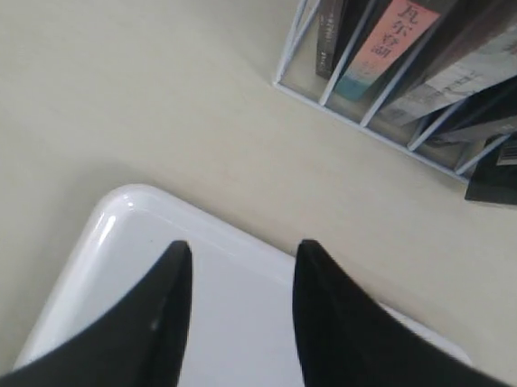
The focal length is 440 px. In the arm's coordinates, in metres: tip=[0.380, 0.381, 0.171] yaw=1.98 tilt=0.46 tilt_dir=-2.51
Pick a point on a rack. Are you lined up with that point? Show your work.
Rack: at (460, 169)
Where the gripper would land: (268, 227)
Error right in the image ≈ 0.120 m
Error up in the image ≈ 0.041 m
Image right, in the arm's axes = (cos(yaw), sin(yaw)) = (cos(1.98), sin(1.98)) = (-0.398, 0.917)
Image up, in the arm's axes = (-sin(yaw), cos(yaw)) = (-0.917, -0.398)
Move = error right × image right + error up × image up = 0.120 × (-0.398, 0.917) + 0.041 × (-0.917, -0.398) = (-0.085, 0.094) m
Goal = tip + move = (0.380, 0.381) + (-0.085, 0.094) = (0.295, 0.475) m
Length of the move = √((-0.085)² + 0.094²) = 0.127 m
Lined up (within 0.02 m)? 0.127 ≥ 0.02, so no
